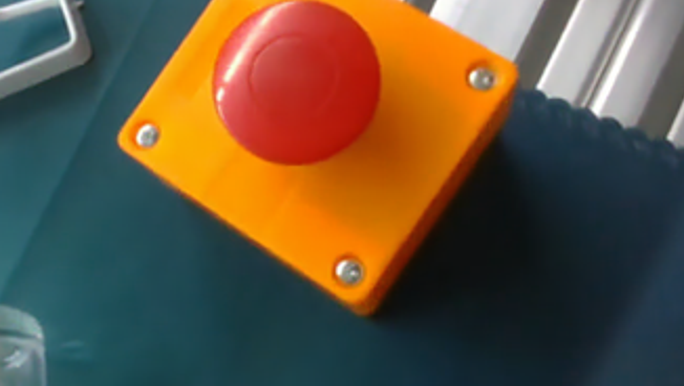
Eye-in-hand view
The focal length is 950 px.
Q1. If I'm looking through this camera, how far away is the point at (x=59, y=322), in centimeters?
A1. Approximately 29.9 centimeters.

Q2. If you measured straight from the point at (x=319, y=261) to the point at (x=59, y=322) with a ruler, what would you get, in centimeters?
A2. About 11.2 centimeters, straight-line.

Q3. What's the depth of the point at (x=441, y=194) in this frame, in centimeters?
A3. I'd say 23.8 centimeters.

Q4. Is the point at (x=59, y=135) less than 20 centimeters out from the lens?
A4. no

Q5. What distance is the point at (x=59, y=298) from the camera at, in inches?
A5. Roughly 11.8 inches.

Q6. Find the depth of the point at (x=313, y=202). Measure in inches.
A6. Depth: 9.2 inches.

